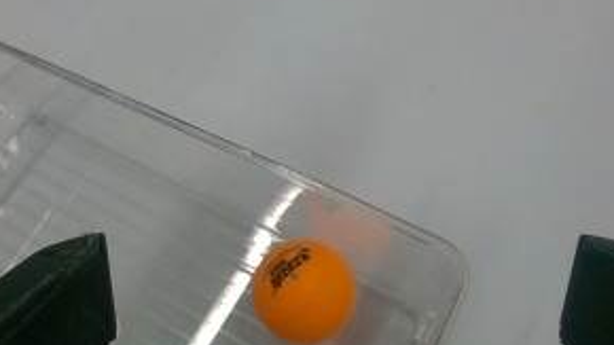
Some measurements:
1. Width of the ball please. Reply in plain English.
Close to 39 mm.
2. From where this photo was taken, how far away is the ball? Reply in plain English.
Its depth is about 165 mm.
